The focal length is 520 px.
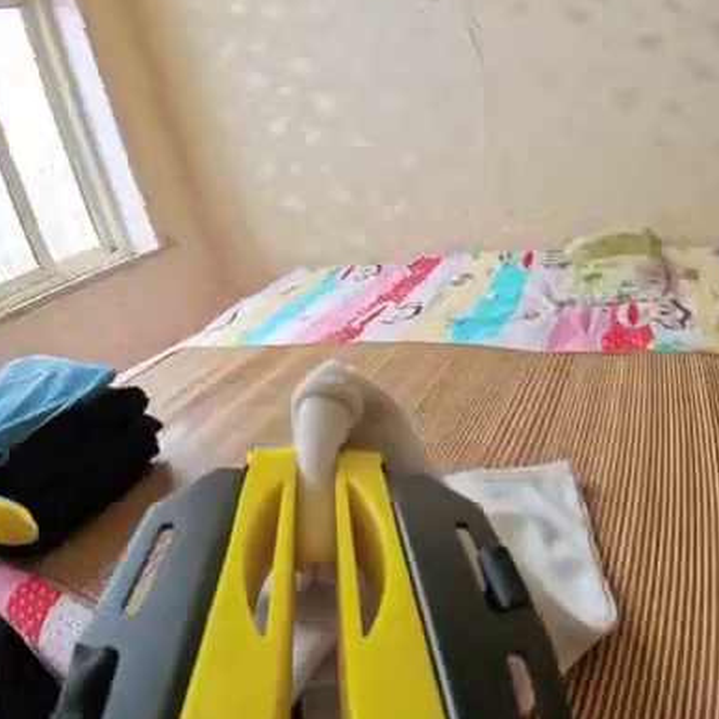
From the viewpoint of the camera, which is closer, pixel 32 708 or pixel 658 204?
pixel 32 708

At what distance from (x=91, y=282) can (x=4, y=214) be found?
48.9cm

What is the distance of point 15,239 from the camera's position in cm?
181.7

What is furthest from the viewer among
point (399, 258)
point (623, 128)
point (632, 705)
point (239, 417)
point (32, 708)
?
point (399, 258)

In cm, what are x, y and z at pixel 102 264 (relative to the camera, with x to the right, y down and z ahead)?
(-109.5, -44.8, 208.8)

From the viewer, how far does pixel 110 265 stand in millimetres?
2100

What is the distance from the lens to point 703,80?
4.152 ft

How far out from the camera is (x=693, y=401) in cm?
74.1

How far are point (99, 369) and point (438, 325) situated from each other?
774mm

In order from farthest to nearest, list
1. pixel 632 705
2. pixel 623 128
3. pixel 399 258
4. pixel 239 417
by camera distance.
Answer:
pixel 399 258, pixel 623 128, pixel 239 417, pixel 632 705

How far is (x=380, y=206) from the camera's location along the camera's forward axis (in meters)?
1.946

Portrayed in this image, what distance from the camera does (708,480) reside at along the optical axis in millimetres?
571

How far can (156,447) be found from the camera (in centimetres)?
91.6

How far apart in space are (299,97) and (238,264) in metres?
0.803

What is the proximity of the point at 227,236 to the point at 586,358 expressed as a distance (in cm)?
179.5

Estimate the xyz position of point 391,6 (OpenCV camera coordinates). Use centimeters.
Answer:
(13.4, -122.2, 161.1)

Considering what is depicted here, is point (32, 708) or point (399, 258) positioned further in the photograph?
point (399, 258)

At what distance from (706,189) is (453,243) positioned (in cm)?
87.8

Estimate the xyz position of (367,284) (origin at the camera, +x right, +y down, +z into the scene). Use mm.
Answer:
(30, -259, 1799)

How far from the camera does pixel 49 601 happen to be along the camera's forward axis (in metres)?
0.579

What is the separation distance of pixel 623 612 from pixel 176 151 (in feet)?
7.959

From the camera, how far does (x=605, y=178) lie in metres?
1.540

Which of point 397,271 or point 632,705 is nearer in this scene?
point 632,705
